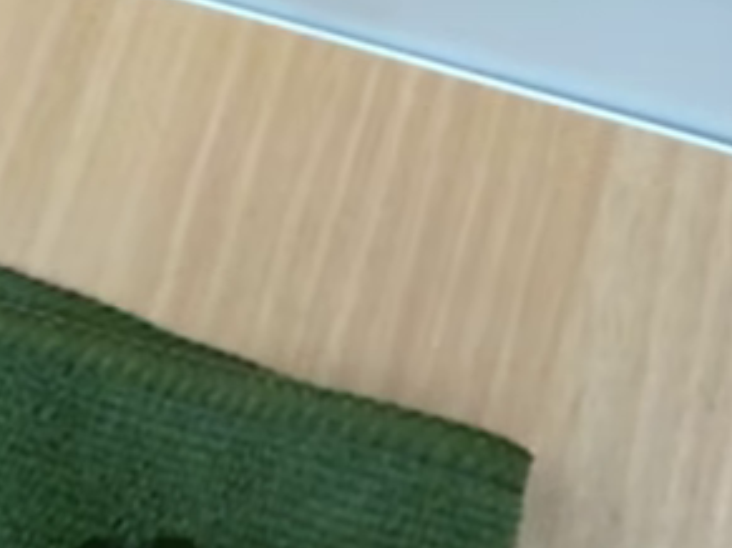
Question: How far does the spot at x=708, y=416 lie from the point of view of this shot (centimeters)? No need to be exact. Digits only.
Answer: 14

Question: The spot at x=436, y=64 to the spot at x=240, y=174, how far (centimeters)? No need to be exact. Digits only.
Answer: 3

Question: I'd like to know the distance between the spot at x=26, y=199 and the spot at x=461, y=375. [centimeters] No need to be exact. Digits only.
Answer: 7

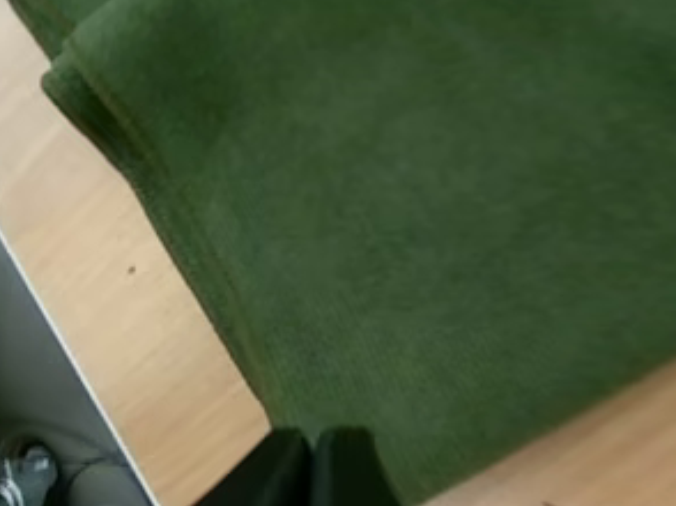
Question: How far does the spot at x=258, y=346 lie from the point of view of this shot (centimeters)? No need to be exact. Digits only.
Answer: 29

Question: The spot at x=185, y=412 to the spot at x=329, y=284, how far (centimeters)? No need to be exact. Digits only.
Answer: 6

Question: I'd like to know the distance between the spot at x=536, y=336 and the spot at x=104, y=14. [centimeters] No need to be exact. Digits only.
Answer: 19

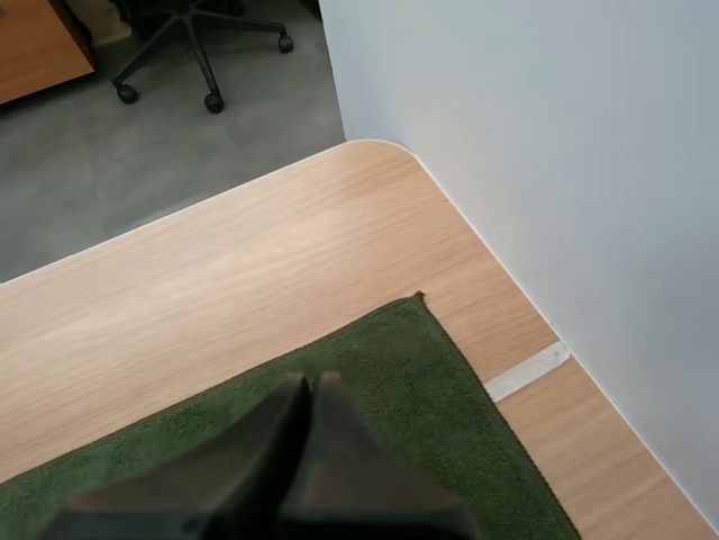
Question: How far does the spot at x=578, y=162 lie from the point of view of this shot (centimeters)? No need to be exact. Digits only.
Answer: 17

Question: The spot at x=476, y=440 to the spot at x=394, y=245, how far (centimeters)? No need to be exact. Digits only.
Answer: 13

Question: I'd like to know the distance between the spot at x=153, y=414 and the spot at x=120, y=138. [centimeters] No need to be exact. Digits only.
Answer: 153

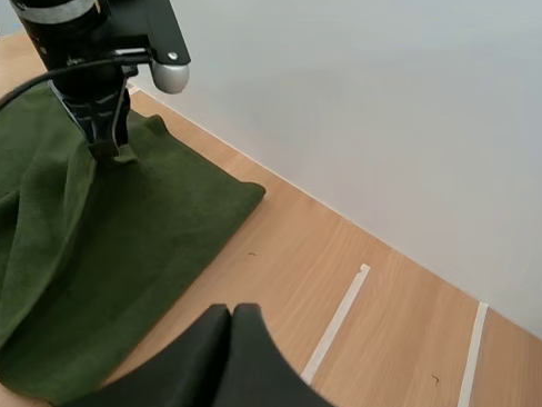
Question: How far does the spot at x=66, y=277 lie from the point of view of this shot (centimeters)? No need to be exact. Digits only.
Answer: 44

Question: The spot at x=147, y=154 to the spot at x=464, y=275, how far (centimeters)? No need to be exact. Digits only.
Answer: 46

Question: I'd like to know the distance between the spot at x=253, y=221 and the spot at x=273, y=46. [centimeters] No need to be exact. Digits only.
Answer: 22

